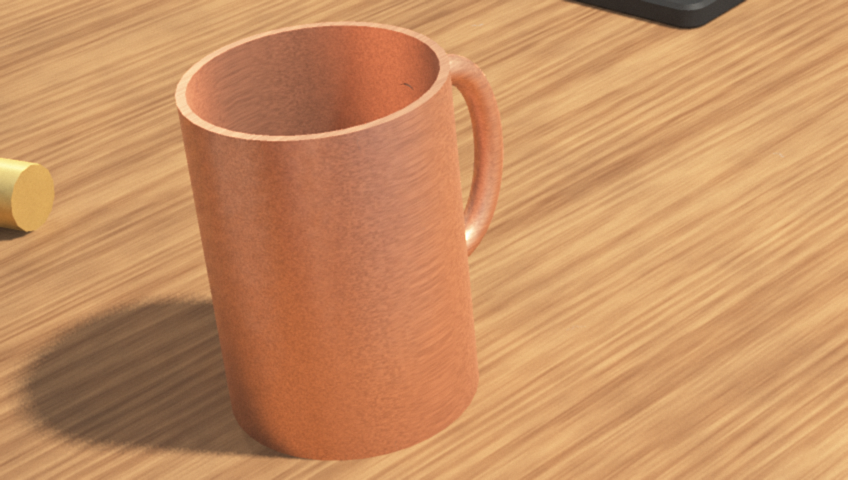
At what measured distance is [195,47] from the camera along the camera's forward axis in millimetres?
836

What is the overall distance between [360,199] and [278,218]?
0.080 feet

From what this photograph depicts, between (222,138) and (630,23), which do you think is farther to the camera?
(630,23)

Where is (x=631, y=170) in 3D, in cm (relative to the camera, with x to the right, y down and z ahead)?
(8.2, -2.7, 69.0)

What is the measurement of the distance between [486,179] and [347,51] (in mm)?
69

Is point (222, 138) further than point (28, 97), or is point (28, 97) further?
point (28, 97)

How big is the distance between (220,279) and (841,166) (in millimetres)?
269

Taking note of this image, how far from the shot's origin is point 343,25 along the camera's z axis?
556 mm

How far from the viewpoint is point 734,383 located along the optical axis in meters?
0.56

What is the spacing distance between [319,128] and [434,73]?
55mm

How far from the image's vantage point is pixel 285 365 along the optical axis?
20.89 inches

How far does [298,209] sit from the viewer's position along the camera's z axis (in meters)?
0.50

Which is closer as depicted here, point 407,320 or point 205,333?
point 407,320

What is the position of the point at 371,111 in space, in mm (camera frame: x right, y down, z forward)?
(-17, -42, 570)

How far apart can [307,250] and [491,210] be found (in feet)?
0.36

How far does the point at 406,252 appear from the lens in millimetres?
516

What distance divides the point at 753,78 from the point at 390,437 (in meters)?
0.29

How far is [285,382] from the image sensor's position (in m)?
0.53

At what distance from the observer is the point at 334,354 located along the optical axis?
525mm

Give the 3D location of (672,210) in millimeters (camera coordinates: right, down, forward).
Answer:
(93, -11, 660)

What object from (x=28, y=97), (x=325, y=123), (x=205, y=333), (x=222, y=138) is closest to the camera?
(x=222, y=138)

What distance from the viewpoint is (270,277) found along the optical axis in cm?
51.5

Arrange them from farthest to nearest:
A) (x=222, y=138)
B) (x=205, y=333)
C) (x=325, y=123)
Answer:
(x=205, y=333)
(x=325, y=123)
(x=222, y=138)
